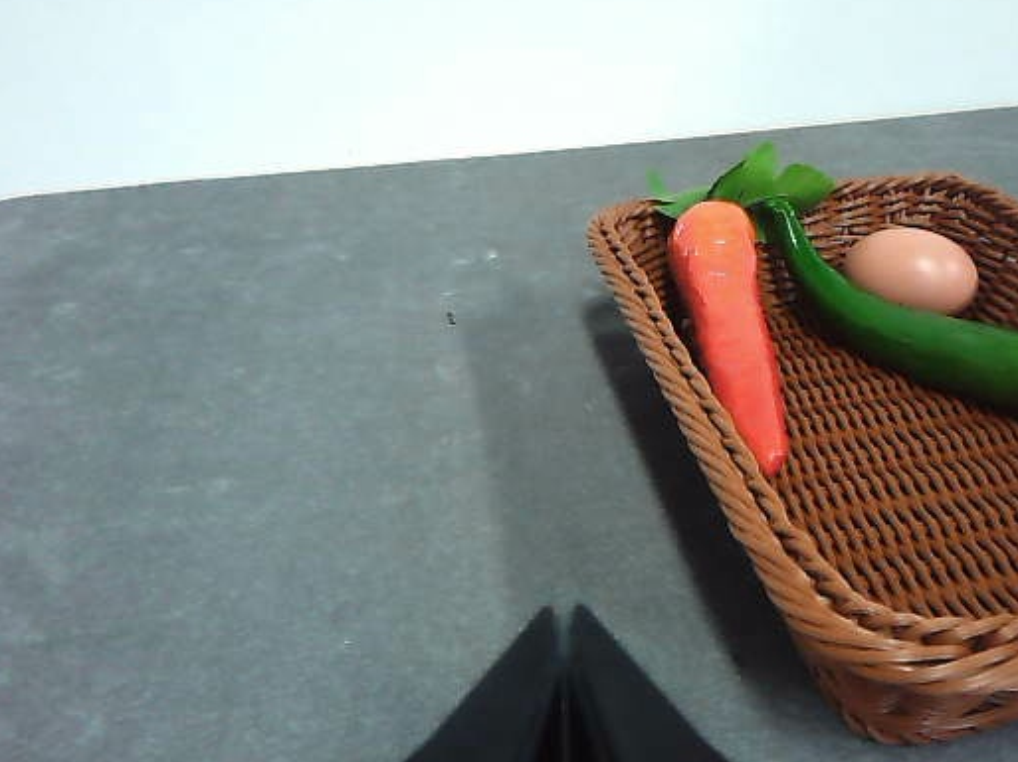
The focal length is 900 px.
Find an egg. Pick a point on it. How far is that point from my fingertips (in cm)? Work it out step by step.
Where the fingertips would meet: pixel (572, 630), depth ≈ 12.3 cm
Egg: pixel (912, 268), depth ≈ 40.3 cm
Forward = object depth − fingertip depth = 40.3 − 12.3 = 28.0 cm
Right of the fingertips ≈ 15.4 cm
Down from the fingertips ≈ -9.5 cm
Total distance = √(forward² + right² + down²) = √(28.0² + 15.4² + (-9.5)²) = 33.3 cm
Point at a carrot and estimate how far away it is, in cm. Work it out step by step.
Position in the image: (729, 325)
Edge pixels: (698, 346), (768, 333)
Size in pixels = √((768 − 698)² + (346 − 333)²) = 71 px
Actual size ≈ 2.8 cm
Depth = focal length × actual size ÷ size in pixels = 900 × 2.8 ÷ 71 = 35.5 cm
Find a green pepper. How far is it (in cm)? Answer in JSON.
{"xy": [927, 341], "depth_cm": 36.9}
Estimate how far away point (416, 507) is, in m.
0.348
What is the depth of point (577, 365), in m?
0.435
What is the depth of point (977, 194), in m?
0.431
